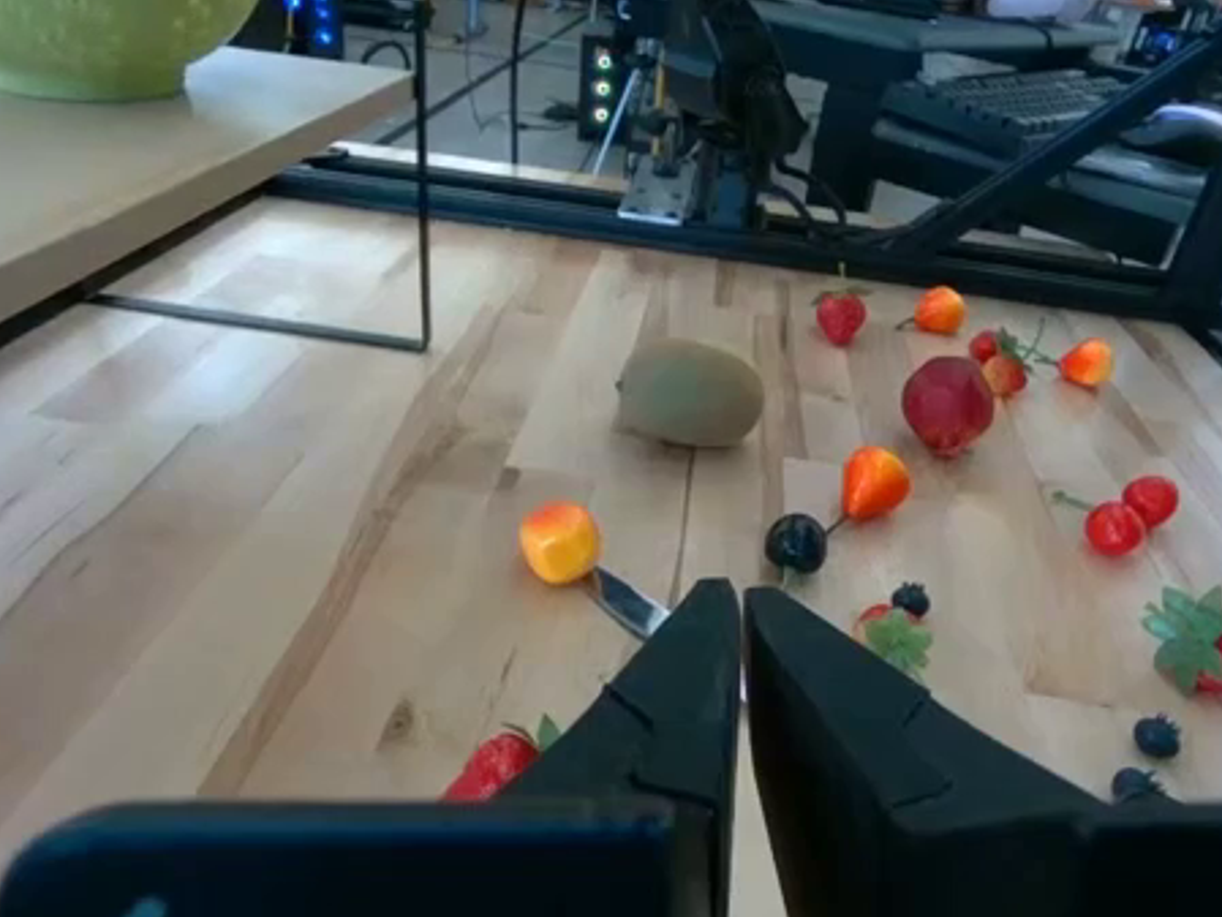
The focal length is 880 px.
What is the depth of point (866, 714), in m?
0.071
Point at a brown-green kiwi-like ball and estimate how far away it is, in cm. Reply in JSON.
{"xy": [687, 387], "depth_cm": 42.3}
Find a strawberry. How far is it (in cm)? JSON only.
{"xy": [1207, 657], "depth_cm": 32.6}
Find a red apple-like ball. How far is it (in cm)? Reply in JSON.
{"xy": [945, 393], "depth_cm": 45.1}
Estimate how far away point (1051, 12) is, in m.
1.173
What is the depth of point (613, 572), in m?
0.356
